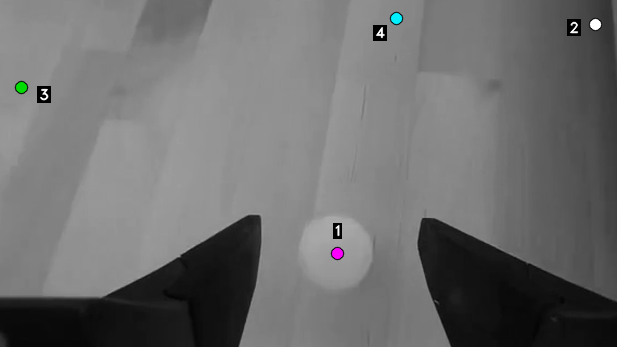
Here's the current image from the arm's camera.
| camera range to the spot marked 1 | 12.1 cm |
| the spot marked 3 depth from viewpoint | 23.6 cm |
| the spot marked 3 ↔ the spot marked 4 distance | 25.4 cm |
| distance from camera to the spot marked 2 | 20.9 cm |
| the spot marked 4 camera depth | 22.4 cm |
